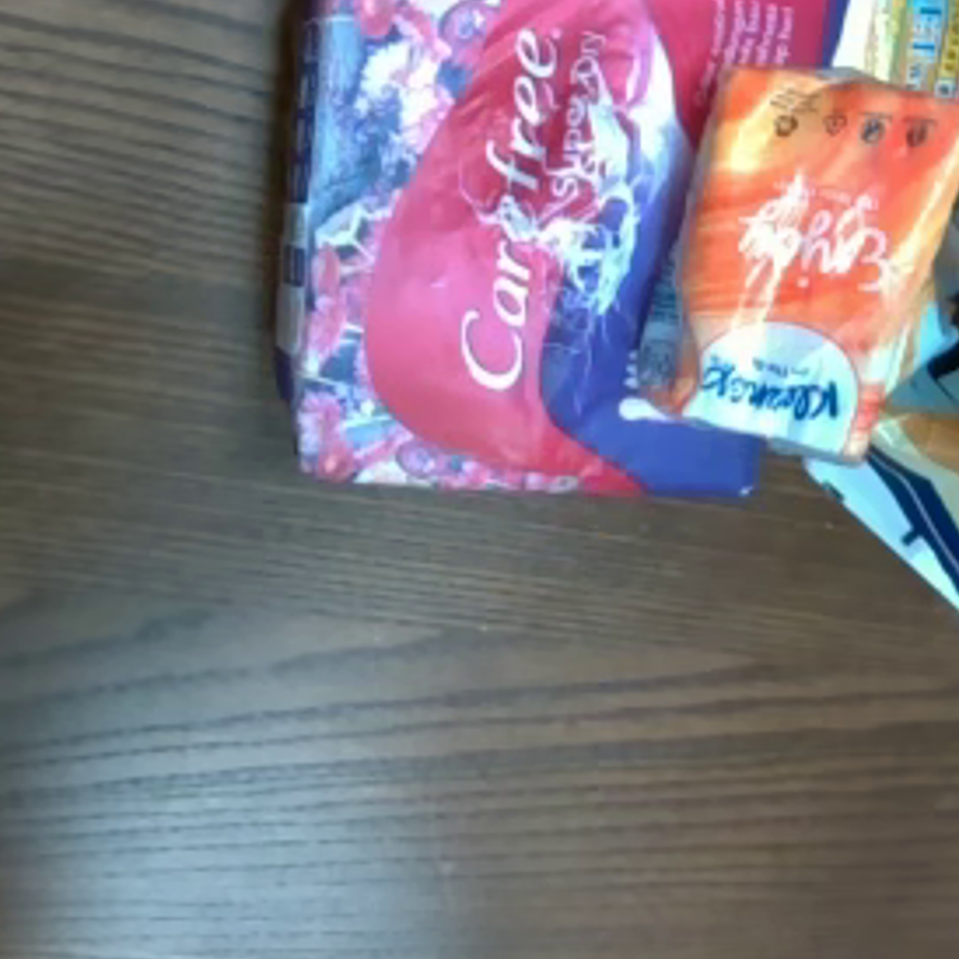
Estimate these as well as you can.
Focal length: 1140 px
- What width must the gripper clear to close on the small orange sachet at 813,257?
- 2.0 inches
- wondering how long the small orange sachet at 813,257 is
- 2.9 inches
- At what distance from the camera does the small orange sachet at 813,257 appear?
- 9.1 inches
